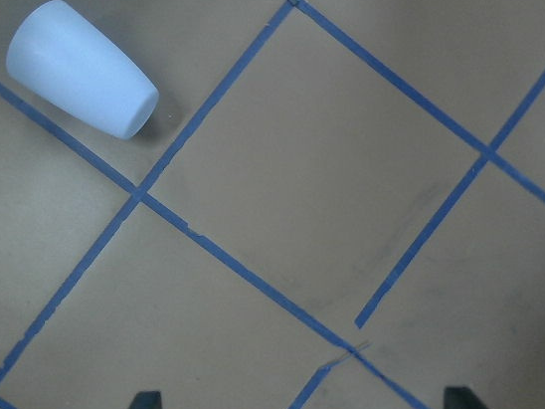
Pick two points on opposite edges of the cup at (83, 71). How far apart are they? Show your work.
Actual size ≈ 7.1 cm
Opposite edges: (57, 107), (107, 40)
Size in the image = √((107 − 57)² + (107 − 40)²) = 84 px
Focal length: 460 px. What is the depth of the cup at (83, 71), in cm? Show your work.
Distance = focal length × actual size / size in the image = 460 × 7.1 / 84 = 38.9 cm
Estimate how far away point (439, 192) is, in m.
0.452
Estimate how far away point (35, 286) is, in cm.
43.9
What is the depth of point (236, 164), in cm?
44.4
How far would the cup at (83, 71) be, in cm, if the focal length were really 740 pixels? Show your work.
Distance = focal length × actual size / size in the image = 740 × 7.1 / 84 = 62.5 cm
